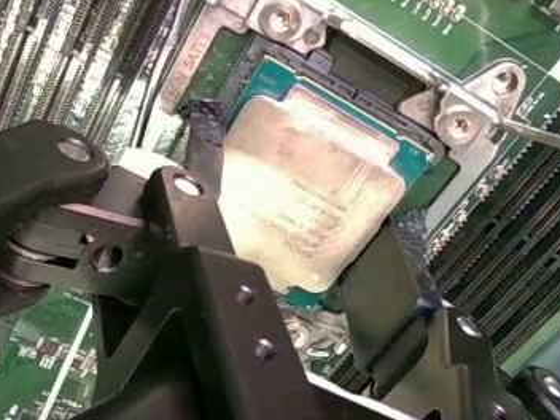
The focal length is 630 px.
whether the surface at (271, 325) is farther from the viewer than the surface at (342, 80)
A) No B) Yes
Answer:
A) No
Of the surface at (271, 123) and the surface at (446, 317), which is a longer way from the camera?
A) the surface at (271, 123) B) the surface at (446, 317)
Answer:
A) the surface at (271, 123)
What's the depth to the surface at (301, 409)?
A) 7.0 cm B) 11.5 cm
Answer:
A) 7.0 cm
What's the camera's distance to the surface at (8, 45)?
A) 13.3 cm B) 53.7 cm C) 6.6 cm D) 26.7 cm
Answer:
A) 13.3 cm
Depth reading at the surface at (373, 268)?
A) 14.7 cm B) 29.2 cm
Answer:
A) 14.7 cm
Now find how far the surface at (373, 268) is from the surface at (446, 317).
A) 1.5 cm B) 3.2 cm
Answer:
B) 3.2 cm
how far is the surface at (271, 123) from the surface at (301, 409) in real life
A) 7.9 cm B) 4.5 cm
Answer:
A) 7.9 cm
